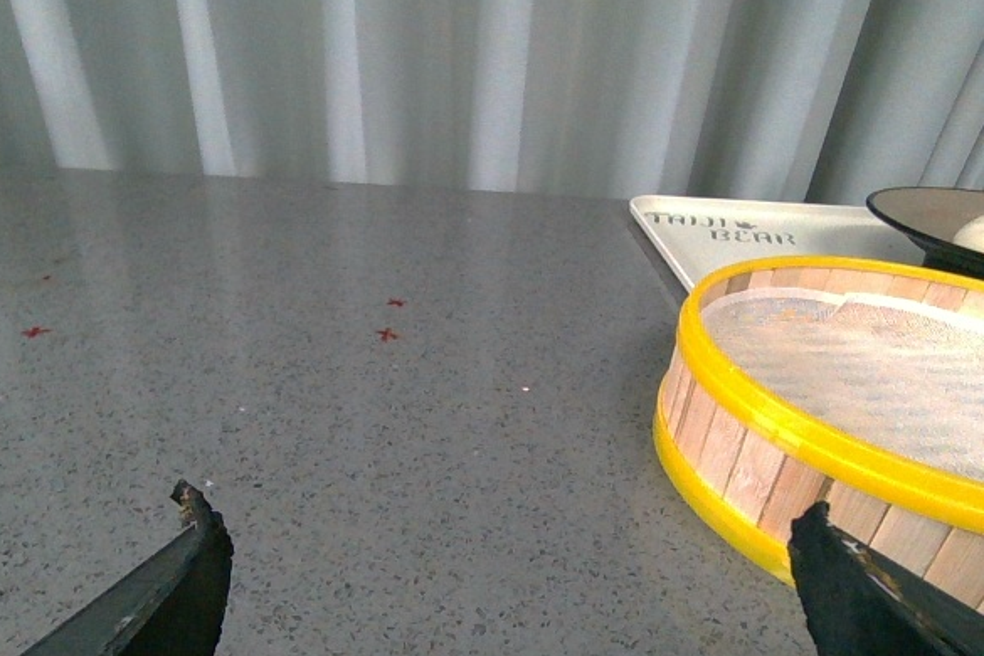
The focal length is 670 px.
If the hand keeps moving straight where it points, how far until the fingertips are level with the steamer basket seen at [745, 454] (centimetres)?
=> 12.9 centimetres
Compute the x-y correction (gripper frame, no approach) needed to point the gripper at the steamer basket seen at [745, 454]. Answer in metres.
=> Right 0.104 metres and down 0.075 metres
